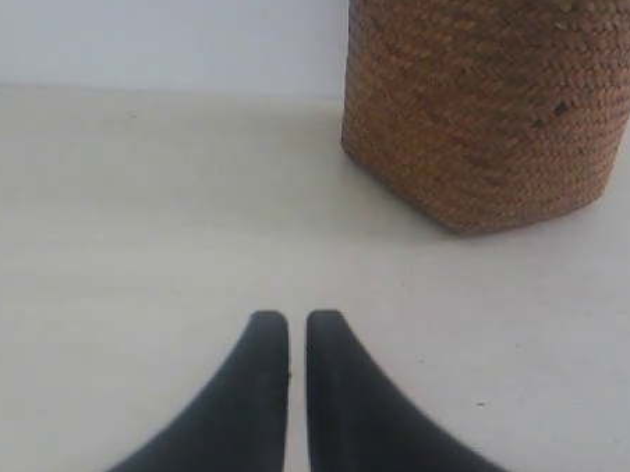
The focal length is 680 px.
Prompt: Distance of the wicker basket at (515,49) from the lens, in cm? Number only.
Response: 41.5

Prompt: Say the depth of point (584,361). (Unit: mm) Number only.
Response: 401

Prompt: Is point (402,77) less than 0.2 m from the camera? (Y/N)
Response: N

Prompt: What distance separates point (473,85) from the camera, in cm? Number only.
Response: 43.6

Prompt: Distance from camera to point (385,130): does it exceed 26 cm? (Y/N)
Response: Y

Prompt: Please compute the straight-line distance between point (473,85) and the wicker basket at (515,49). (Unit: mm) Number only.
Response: 34

